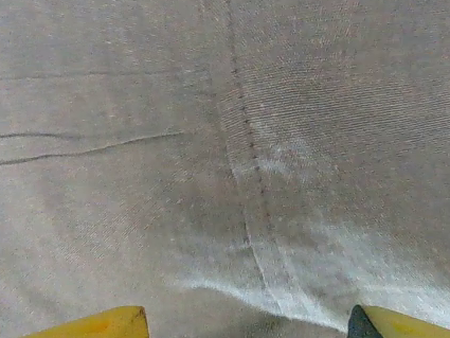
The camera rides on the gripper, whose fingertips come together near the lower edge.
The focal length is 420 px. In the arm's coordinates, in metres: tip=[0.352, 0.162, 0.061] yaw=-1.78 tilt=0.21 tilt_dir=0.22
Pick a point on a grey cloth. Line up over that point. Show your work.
Grey cloth: pixel (245, 131)
Going straight down, the gripper lands at: (261, 246)
Error right in the picture: about -0.005 m
Error up in the picture: about 0.038 m
Picture right, in the arm's axes = (cos(yaw), sin(yaw)) = (cos(-1.78), sin(-1.78)) = (-0.208, -0.978)
Picture up, in the arm's axes = (-sin(yaw), cos(yaw)) = (0.978, -0.208)
Move = error right * picture right + error up * picture up = -0.005 * (-0.208, -0.978) + 0.038 * (0.978, -0.208) = (0.038, -0.003) m
New position = tip + move = (0.352, 0.162) + (0.038, -0.003) = (0.390, 0.159) m
Length of the move = sqrt(0.038^2 + (-0.003)^2) = 0.038 m
Lined up before moving (within 0.02 m)? 0.038 >= 0.02, so no
